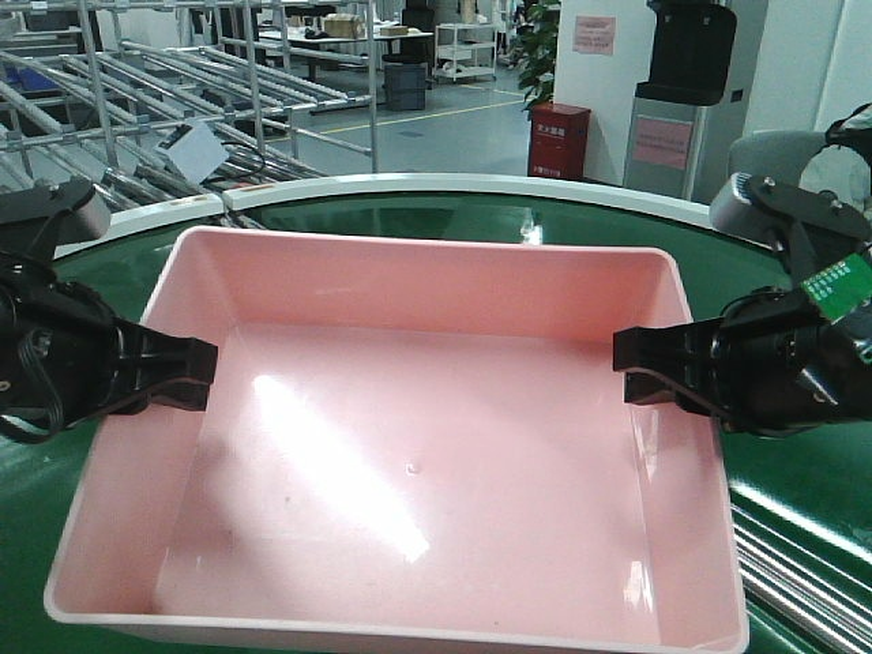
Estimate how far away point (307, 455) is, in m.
0.453
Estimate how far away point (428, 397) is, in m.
0.481
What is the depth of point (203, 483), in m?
0.445
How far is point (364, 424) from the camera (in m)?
0.468
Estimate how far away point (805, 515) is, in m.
0.726
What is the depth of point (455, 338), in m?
0.509
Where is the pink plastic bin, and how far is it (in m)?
(403, 442), 0.459 m
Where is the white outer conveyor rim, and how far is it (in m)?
(666, 202), 1.596 m
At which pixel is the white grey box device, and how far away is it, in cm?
(192, 145), 199.3 cm
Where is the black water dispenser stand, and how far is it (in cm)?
(665, 126), 327.9 cm
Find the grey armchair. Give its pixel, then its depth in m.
(782, 156), 2.095 m
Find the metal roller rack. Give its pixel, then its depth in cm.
(108, 108), 219.7 cm
